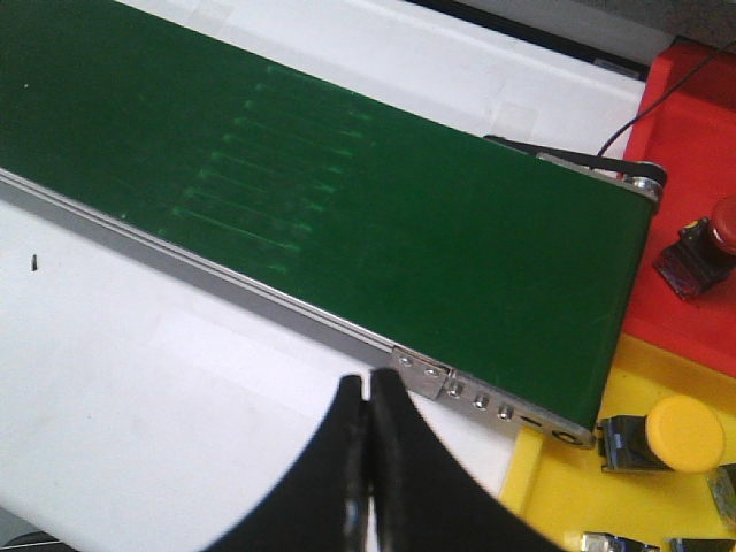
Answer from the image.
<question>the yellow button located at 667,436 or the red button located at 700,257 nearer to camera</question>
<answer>The yellow button</answer>
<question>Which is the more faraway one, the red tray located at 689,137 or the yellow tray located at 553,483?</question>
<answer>The red tray</answer>
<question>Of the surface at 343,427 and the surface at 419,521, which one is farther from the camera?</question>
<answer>The surface at 343,427</answer>
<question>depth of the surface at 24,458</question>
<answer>~0.347 metres</answer>
